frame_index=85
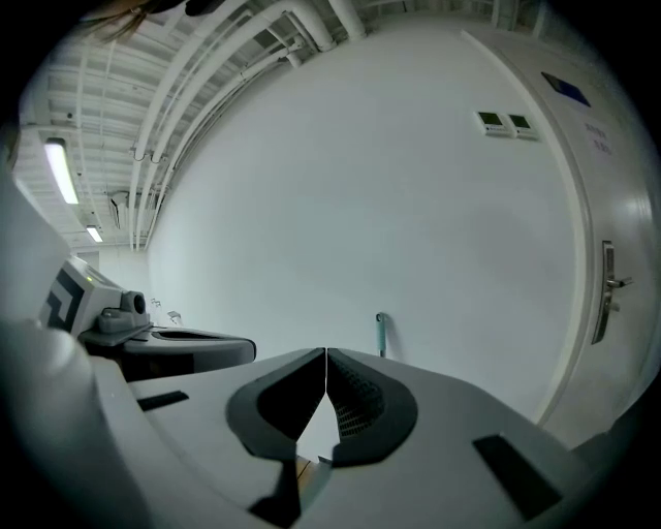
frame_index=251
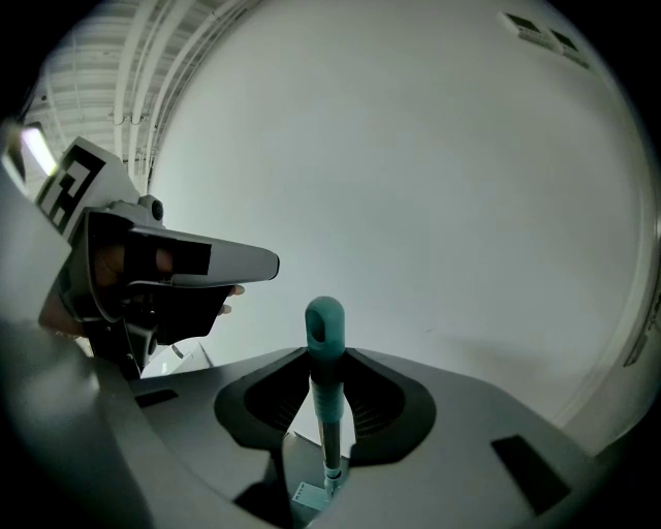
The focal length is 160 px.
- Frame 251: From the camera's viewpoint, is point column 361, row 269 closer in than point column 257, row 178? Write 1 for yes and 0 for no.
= 1
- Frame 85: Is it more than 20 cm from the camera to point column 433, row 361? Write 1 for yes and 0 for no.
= 1
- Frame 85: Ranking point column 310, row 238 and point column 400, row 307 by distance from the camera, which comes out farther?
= point column 310, row 238
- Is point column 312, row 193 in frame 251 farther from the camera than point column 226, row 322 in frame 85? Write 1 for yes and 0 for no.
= 0
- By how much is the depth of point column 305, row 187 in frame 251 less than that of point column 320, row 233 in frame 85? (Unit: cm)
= 21.7
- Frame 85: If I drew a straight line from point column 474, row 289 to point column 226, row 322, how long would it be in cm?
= 104.7
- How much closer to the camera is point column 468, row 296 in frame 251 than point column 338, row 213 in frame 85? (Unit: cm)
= 26.5
